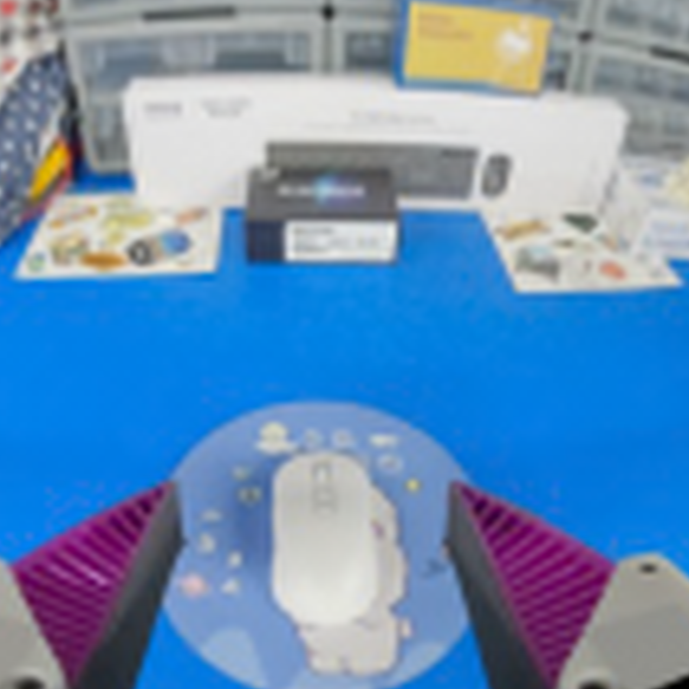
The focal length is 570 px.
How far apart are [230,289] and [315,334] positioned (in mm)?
94

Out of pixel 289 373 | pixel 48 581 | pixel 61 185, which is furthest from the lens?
pixel 61 185

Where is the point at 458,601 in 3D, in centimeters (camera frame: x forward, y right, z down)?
(32.1, 7.1, 16.0)

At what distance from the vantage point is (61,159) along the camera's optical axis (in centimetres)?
57.1

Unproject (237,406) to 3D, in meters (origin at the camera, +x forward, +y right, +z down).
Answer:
(0.421, -0.080, 0.047)

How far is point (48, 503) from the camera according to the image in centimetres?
34.7

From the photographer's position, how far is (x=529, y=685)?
77 mm

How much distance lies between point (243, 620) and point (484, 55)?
19.85 inches

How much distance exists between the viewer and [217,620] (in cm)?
30.5

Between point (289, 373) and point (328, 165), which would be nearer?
point (289, 373)

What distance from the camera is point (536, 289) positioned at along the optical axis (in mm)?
529

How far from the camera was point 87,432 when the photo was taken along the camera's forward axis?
0.391m

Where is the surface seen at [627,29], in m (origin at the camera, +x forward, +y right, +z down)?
(0.507, 0.327, -0.338)

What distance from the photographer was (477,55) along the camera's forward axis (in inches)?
18.73

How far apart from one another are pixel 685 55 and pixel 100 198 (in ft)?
2.376

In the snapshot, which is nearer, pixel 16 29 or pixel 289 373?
pixel 289 373

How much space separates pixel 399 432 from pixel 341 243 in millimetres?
198

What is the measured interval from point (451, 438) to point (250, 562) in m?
0.170

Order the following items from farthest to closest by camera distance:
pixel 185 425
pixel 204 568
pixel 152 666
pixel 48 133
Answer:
pixel 48 133, pixel 185 425, pixel 204 568, pixel 152 666

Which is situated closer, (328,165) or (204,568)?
(204,568)

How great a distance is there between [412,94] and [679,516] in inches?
17.46

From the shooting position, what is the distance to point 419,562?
13.38 inches

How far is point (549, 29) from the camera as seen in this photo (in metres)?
0.455
